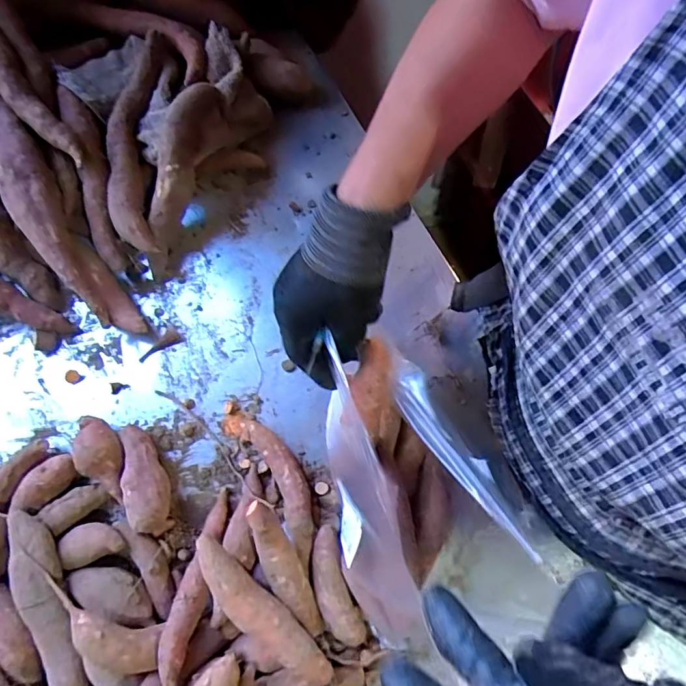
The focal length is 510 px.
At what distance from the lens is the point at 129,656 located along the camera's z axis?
377 mm

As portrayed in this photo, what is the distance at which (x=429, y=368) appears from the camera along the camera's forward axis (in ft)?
1.625

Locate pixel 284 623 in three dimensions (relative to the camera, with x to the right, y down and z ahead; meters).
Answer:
(-0.044, 0.211, 0.384)

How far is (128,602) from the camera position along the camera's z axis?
412mm

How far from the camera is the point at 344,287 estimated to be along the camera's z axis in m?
0.334

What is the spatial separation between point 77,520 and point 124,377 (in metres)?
0.136

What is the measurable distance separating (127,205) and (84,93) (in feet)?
0.430

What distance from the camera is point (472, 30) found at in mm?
325

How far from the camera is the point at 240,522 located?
0.430m

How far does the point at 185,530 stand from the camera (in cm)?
45.6

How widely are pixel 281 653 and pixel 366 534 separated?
108 millimetres

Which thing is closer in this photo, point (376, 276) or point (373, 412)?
point (376, 276)

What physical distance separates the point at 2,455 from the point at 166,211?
0.917 ft

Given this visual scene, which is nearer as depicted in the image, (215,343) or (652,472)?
(652,472)

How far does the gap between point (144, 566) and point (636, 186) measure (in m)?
0.438

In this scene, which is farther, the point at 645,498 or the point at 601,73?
the point at 645,498

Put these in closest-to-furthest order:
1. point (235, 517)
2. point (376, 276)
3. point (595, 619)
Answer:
point (595, 619) → point (376, 276) → point (235, 517)

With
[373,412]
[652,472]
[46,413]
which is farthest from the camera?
[46,413]

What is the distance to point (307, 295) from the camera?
33.7cm

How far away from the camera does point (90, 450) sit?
1.445 feet

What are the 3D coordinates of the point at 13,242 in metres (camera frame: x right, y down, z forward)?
(-0.323, -0.098, 0.500)

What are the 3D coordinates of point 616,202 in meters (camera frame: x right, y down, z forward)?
(0.121, -0.063, 0.227)

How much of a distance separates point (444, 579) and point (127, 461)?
29.1 centimetres
